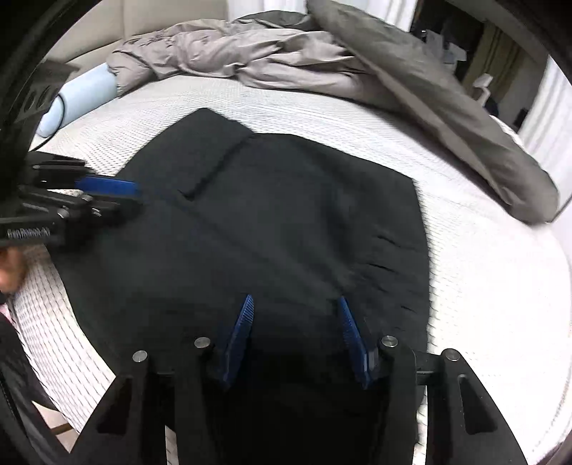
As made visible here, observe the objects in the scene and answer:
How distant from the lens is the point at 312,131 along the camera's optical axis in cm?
35.4

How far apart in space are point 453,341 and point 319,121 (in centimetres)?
41.9

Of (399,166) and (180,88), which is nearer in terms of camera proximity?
(399,166)

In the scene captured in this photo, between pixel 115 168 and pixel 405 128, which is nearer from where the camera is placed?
pixel 115 168

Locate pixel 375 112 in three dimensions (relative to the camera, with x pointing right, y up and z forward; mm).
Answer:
(221, 342, 479)

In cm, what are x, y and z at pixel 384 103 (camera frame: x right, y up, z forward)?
(24.8, 37.4, 46.9)

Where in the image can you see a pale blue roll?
[82,96]

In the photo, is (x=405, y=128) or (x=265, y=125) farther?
(x=405, y=128)

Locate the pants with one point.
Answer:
[286, 214]

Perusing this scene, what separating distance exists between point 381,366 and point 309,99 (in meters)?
0.560

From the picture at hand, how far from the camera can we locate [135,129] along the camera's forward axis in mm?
313

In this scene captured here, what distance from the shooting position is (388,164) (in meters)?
0.318

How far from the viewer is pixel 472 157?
32.3 cm

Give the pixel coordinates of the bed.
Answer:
(477, 250)

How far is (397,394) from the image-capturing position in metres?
0.047

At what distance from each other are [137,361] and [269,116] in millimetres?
432

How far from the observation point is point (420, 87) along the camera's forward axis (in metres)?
0.317

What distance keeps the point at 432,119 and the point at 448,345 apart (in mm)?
441

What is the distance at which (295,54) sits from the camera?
433 millimetres

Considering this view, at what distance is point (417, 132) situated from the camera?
1.473 feet
